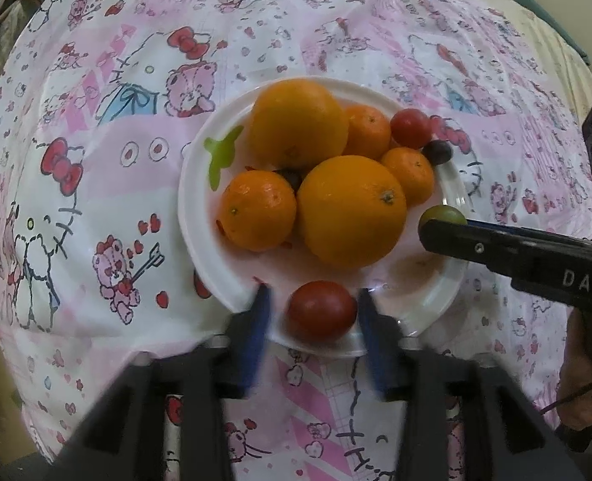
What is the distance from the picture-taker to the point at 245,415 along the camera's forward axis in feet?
0.410

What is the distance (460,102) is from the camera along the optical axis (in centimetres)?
21.2

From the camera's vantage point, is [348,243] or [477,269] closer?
[348,243]

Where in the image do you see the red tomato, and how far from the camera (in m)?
(321, 310), 0.102 m

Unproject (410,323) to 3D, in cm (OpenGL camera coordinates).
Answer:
(6.5, -4.8, -13.3)

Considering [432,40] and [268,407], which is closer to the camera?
[268,407]

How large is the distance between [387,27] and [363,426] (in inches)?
16.40

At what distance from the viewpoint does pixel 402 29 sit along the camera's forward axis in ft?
0.788

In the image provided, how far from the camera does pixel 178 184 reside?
14.6cm

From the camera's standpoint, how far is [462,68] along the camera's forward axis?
0.757 feet

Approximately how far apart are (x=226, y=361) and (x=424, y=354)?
6.2 centimetres

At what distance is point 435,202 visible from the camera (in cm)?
17.5

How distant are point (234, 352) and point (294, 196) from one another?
8.4 cm

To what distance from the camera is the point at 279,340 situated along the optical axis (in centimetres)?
11.8

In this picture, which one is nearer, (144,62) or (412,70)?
(144,62)

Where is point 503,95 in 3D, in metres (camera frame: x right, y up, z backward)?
(0.269, 0.187, -0.216)

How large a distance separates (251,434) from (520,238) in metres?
0.176

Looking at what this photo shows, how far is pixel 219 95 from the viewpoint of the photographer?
168 millimetres
